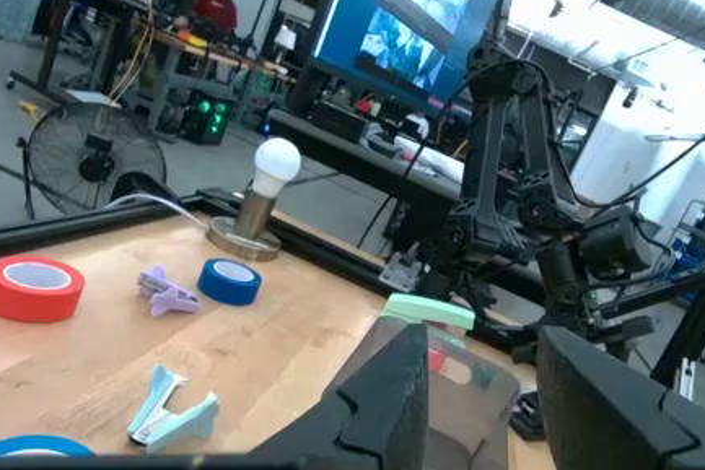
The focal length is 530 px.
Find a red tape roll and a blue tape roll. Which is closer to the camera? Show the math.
Red tape roll: at (33, 285), depth ≈ 38.9 cm
Blue tape roll: at (228, 282), depth ≈ 54.2 cm
Comparison: 38.9 < 54.2
Closer to the camera: red tape roll
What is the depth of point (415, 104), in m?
1.413
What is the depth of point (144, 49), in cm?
403.8
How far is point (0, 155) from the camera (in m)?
2.818
